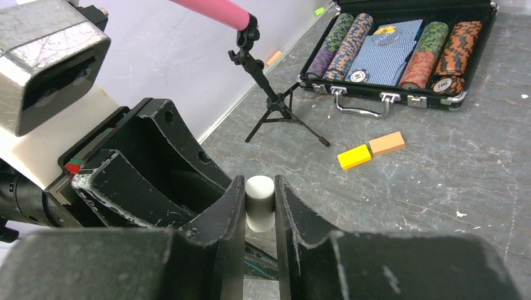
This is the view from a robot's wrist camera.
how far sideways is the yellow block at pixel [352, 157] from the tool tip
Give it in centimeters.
Probably 15.0 centimeters right.
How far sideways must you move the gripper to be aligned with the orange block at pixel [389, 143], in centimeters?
Roughly 20.4 centimeters right for the orange block at pixel [389, 143].
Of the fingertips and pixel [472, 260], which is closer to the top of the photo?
The fingertips are closer to the top edge than pixel [472, 260].
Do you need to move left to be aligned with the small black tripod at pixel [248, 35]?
yes
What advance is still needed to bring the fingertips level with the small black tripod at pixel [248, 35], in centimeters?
Estimated 32.0 centimeters.
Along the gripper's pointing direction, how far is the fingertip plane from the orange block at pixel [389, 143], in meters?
About 0.202 meters, forward only.
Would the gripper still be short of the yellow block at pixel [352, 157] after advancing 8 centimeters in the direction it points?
yes
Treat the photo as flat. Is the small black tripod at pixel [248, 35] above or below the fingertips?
In the photo, the small black tripod at pixel [248, 35] is above the fingertips.
